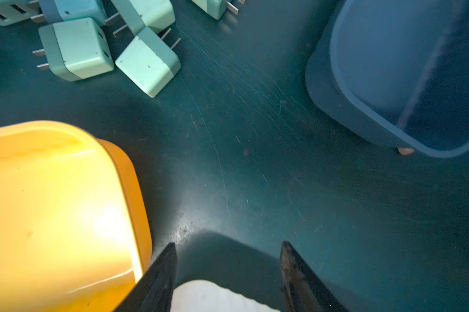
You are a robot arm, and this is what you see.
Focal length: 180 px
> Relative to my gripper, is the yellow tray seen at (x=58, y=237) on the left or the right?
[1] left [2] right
1
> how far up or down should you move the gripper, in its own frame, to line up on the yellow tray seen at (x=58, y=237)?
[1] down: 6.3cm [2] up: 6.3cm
1
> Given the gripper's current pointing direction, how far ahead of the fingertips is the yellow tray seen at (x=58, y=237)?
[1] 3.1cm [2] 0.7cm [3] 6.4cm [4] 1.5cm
3
